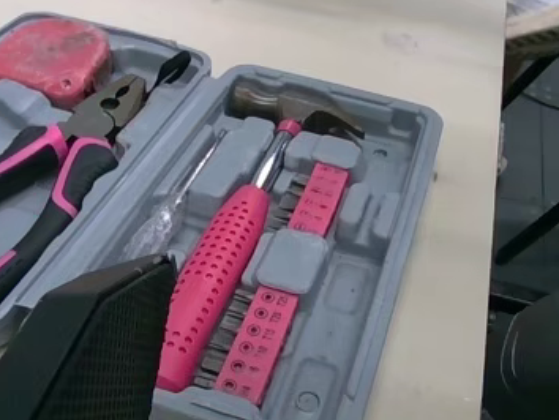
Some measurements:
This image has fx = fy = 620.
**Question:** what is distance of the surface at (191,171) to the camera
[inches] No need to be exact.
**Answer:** 11 inches

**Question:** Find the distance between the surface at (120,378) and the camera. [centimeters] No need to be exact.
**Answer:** 8 centimeters

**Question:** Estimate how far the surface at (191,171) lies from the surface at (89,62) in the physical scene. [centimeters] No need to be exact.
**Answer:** 10 centimeters

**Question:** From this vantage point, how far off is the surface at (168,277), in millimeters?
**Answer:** 102 millimeters

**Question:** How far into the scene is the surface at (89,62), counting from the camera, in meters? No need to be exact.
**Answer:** 0.33 meters

